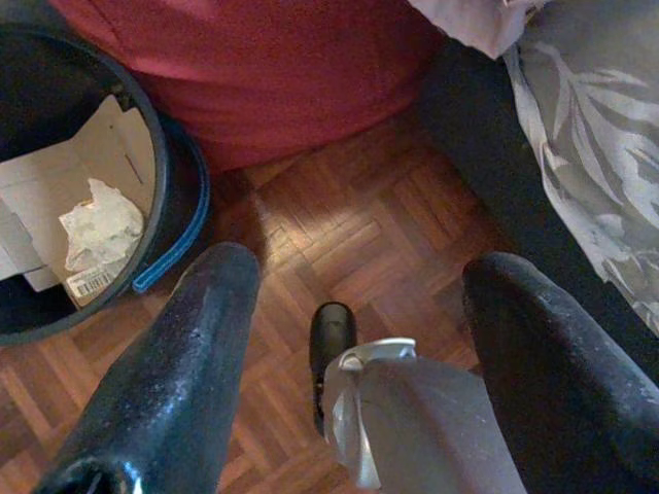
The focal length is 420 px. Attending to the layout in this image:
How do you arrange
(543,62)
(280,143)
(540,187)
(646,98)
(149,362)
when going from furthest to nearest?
(280,143)
(540,187)
(543,62)
(646,98)
(149,362)

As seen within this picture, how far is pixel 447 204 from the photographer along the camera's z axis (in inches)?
25.83

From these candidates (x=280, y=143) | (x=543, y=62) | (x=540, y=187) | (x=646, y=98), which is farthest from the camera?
(x=280, y=143)

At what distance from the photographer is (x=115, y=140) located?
483mm

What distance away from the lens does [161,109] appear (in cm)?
45.6

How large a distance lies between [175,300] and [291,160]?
606 millimetres

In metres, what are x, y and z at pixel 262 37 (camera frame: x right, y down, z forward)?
(-0.065, -0.206, 0.405)

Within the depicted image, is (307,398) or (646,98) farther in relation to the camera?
(307,398)

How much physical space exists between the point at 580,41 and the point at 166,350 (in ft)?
1.257

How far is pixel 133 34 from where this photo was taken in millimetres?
359

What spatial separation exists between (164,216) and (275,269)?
0.889 ft

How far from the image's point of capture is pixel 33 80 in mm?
454

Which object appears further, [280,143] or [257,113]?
[280,143]

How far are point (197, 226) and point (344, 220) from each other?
0.900 ft

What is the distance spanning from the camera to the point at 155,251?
398 millimetres

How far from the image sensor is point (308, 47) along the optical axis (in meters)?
0.443

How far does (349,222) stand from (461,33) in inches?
13.55

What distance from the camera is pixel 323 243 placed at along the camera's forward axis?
0.651m

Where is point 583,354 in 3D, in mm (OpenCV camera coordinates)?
(39, 17, 63)

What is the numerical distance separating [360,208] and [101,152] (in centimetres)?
36.6

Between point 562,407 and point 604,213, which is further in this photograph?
point 604,213

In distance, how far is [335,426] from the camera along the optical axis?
32.1 cm

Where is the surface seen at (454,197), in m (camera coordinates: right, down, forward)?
(0.202, -0.079, 0.657)
